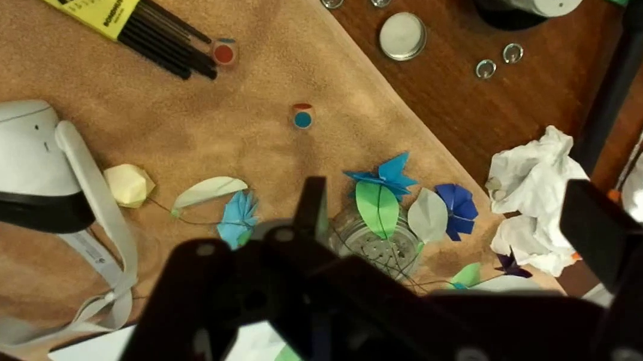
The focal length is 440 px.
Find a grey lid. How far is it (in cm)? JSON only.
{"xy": [402, 36], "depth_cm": 41.2}
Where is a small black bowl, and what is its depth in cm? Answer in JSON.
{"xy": [493, 13], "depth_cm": 38.3}
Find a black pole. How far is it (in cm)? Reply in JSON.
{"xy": [617, 67], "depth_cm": 42.5}
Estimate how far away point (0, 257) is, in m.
0.460
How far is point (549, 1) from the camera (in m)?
0.309
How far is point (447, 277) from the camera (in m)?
0.541
